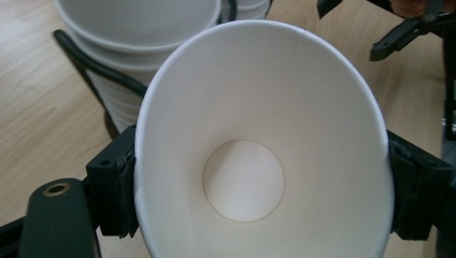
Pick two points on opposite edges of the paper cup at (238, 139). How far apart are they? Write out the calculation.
Actual span: about 8.1 cm
Endpoints: (136, 139), (386, 139)
Apparent span = 386 - 136 = 250 px
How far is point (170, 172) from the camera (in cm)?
9.2
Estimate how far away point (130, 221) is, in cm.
6.9
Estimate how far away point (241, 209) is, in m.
0.149
